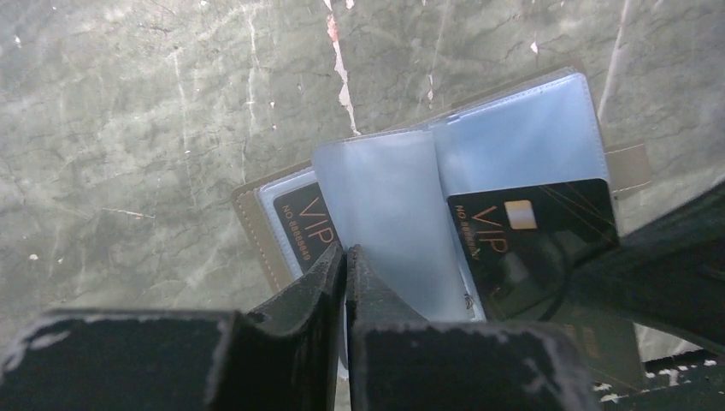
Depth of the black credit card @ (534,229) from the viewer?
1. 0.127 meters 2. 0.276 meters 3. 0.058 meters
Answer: 1. 0.127 meters
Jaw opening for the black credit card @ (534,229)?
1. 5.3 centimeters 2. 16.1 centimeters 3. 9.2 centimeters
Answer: 1. 5.3 centimeters
